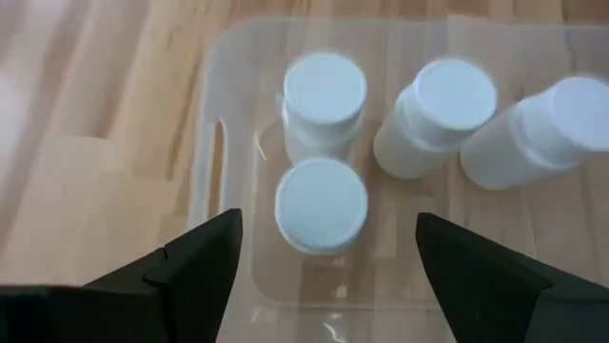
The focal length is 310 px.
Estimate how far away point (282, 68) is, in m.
0.241
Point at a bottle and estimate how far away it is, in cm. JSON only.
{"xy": [538, 139], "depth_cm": 14.4}
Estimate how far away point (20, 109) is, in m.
0.227
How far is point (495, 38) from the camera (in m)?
0.254
